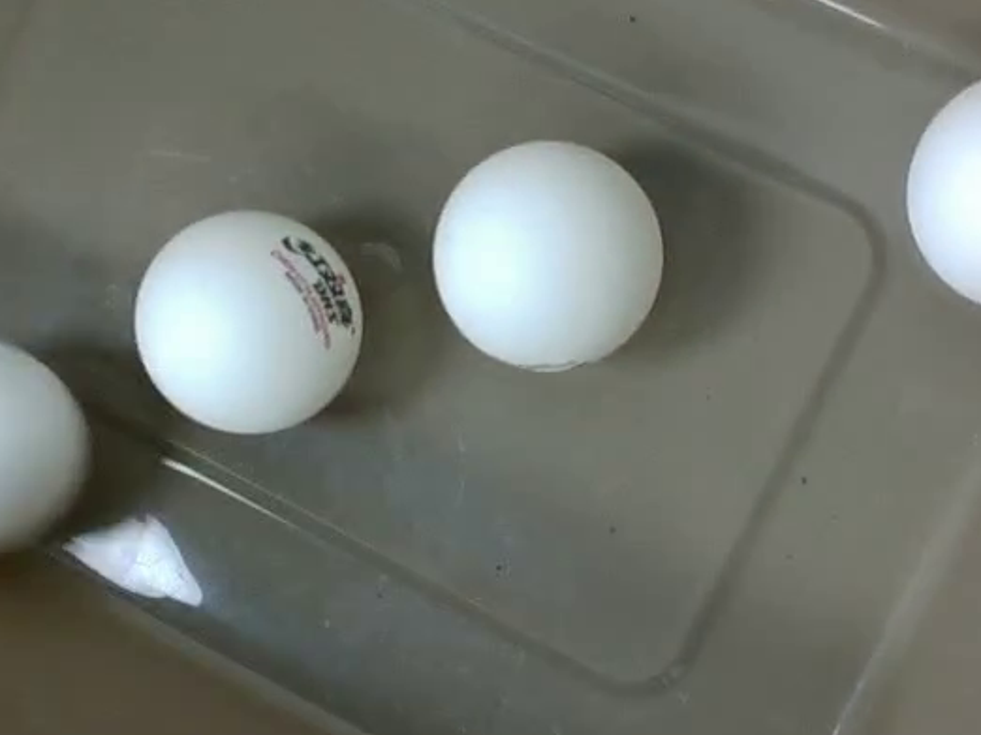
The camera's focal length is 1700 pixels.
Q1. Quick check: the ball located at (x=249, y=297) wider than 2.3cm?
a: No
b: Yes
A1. b

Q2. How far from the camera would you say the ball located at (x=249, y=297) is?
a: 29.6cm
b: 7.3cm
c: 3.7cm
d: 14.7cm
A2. a

